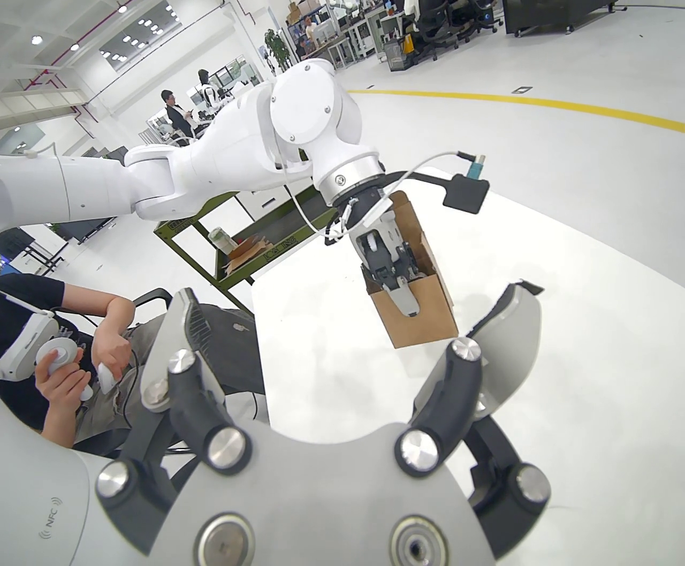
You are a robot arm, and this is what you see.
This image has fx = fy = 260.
**Question:** At what distance from the camera does the small brown corrugated cardboard carton near [423, 316] appear? Answer in centimetres. Reply in plain English.
**Answer:** The camera depth at the small brown corrugated cardboard carton near [423, 316] is 30.0 centimeters.

**Question:** At what distance from the camera does the spot at [181, 222] appear? Answer in centimetres. Reply in plain English.
**Answer:** The camera depth at the spot at [181, 222] is 84.0 centimeters.

**Question:** At what distance from the camera does the spot at [96, 414] appear? Answer in centimetres. Reply in plain English.
**Answer:** The camera depth at the spot at [96, 414] is 58.5 centimeters.

**Question:** At what distance from the camera does the spot at [295, 348] appear? Answer in centimetres. Reply in plain English.
**Answer:** The camera depth at the spot at [295, 348] is 50.5 centimeters.

**Question:** At what distance from the camera does the spot at [449, 195] appear? Answer in centimetres. Reply in plain English.
**Answer:** The camera depth at the spot at [449, 195] is 24.0 centimeters.

**Question:** At what distance from the camera does the spot at [513, 124] appear? Answer in centimetres. Reply in plain English.
**Answer:** The camera depth at the spot at [513, 124] is 162.4 centimeters.

**Question:** Which of the two, the spot at [126, 129] or the spot at [211, 409], is further from the camera? Reply in plain English.
**Answer:** Given the spot at [126, 129] and the spot at [211, 409], the farther one from the lens is the spot at [126, 129].

**Question:** Distance, the spot at [181, 222] to the small brown corrugated cardboard carton near [423, 316]? Answer in centimetres. Reply in plain English.
**Answer:** The distance from the spot at [181, 222] to the small brown corrugated cardboard carton near [423, 316] is 84.6 centimeters.

